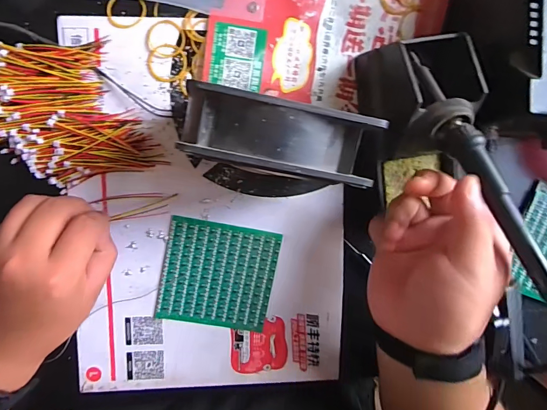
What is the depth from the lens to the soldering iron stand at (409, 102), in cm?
29.4
